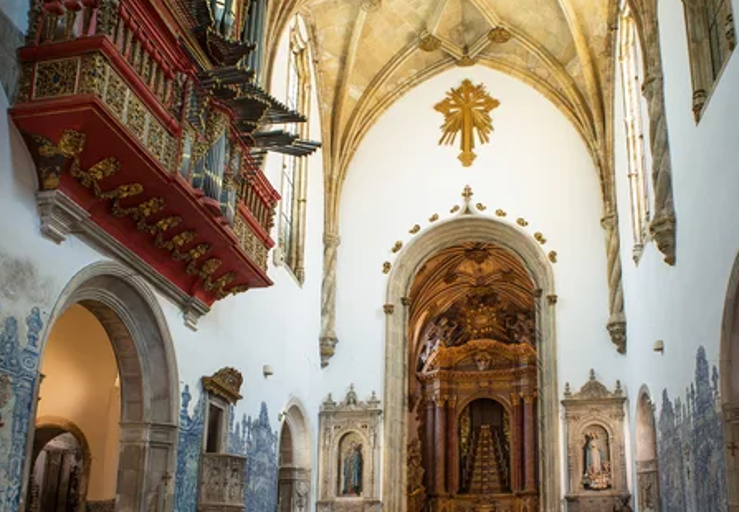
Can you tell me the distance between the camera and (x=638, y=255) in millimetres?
16177

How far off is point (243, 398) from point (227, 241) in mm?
3825

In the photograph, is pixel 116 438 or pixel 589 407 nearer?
pixel 116 438

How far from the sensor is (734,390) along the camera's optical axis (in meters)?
9.82

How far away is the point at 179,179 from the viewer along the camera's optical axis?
31.5 ft

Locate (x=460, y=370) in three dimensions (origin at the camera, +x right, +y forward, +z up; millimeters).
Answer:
(3504, 32640, -4428)

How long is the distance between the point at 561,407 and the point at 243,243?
925cm

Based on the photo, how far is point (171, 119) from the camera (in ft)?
31.7

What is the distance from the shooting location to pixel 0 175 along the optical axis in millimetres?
7792

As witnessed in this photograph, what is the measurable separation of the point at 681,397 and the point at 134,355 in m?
7.81

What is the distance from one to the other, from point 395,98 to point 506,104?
2788 millimetres

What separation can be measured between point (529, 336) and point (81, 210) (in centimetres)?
2555

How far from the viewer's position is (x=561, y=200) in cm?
2017

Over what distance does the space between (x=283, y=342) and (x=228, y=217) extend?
19.1 feet

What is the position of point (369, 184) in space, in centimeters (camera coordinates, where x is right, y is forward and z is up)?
(0, 2128, 178)

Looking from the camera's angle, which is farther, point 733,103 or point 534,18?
point 534,18

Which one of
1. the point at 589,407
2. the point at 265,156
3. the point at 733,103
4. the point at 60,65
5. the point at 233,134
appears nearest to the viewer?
the point at 60,65

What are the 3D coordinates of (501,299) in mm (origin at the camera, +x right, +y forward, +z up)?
(5068, 32509, -1680)

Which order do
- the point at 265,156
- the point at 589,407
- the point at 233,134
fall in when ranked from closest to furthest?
the point at 233,134 < the point at 265,156 < the point at 589,407

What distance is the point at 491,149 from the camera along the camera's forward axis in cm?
2086

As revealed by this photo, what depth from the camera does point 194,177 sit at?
10409mm

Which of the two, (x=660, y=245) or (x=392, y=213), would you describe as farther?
(x=392, y=213)

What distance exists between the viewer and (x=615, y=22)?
61.0 feet
